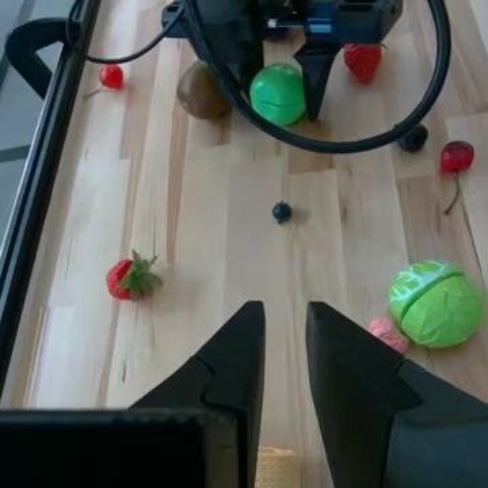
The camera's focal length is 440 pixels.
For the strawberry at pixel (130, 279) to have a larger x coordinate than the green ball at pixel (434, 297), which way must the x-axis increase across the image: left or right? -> Left
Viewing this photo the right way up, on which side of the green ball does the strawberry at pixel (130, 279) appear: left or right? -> Left
